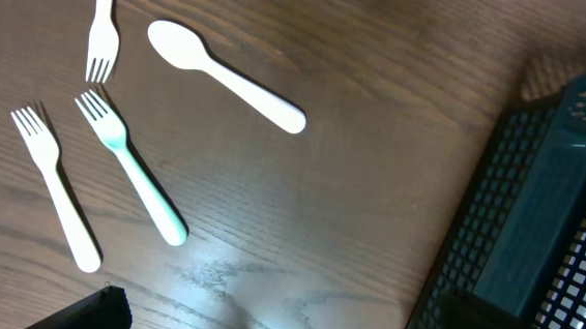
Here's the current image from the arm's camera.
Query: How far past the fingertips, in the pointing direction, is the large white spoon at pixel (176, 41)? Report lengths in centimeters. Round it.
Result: 26 centimeters
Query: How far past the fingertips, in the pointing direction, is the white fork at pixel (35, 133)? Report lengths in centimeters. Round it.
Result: 23 centimeters
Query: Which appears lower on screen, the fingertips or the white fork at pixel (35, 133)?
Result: the fingertips
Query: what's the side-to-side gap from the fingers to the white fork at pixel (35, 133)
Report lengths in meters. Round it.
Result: left 0.23 meters
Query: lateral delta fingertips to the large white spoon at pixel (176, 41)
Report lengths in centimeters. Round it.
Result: left 9 centimeters
